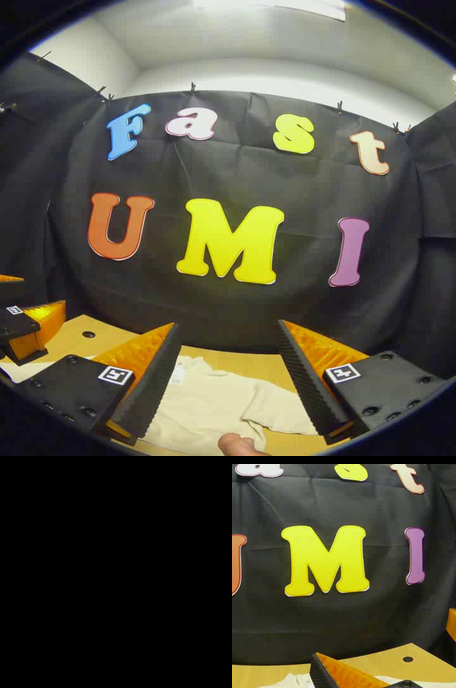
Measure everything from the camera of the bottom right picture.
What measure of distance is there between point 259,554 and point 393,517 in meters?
0.660

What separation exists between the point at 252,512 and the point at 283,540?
187 mm

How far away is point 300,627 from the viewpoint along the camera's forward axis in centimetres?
63.5

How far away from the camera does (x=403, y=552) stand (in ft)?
2.674

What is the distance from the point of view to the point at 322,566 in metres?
0.657

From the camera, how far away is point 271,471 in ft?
2.022

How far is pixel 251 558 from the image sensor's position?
57.6 cm

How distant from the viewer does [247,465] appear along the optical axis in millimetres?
575

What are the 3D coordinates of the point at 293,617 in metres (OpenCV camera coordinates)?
(-0.185, 0.175, 0.626)

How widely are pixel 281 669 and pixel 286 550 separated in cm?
52.8

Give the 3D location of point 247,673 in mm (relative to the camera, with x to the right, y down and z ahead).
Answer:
(-322, 428, 499)

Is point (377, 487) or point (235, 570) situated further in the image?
point (377, 487)

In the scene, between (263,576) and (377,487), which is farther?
(377,487)

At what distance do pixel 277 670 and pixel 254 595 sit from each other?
0.354 metres

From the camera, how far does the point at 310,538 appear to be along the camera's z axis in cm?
64.6

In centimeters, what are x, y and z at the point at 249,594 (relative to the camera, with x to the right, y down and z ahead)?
(-33.9, 7.8, 56.9)

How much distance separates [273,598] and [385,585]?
0.472m

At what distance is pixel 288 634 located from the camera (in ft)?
2.026

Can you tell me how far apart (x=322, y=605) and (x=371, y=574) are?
24.6 cm

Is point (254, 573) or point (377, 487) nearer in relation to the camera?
point (254, 573)

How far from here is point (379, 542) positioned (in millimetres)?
766
